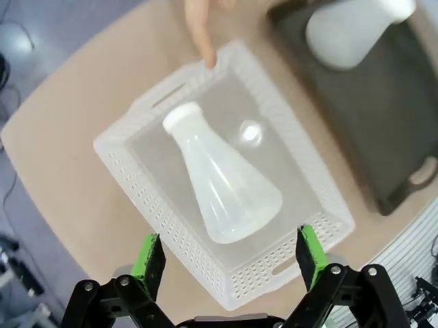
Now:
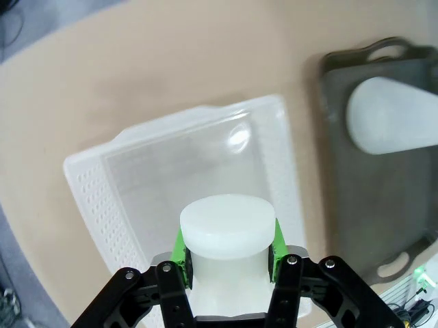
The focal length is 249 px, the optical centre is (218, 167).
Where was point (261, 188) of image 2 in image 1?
[265, 126]
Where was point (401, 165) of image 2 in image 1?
[386, 72]
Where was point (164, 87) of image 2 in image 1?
[158, 71]
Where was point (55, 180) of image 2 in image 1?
[91, 178]
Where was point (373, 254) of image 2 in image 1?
[397, 164]
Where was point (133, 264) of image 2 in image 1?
[175, 227]
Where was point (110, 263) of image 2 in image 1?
[152, 222]
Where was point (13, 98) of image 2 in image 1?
[38, 124]
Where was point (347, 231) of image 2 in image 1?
[360, 146]
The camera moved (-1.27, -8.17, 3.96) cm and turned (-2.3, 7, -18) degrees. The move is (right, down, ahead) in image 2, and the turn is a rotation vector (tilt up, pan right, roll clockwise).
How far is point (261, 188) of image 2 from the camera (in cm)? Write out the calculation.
Same point in image 1: (265, 126)
Lens distortion: small
Corrected for the turn = (265, 126) rotated by (2.3, -7, 18) degrees = (246, 128)
Disparity in y = 128 − 188 = -60 px
Pixels from centre = 128 − 167 = -39 px
Depth = (focal length × move down − pixels from centre × move ahead) / disparity = (249 × (-8.17) − (-39) × 3.96) / (-60) = (-2034.33 − (-154.44)) / (-60) = -1879.89 / (-60) = 31.3 cm
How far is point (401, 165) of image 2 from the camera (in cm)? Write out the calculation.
Same point in image 1: (386, 72)
Lens distortion: too large to triangulate
Depth ≈ 32.4 cm
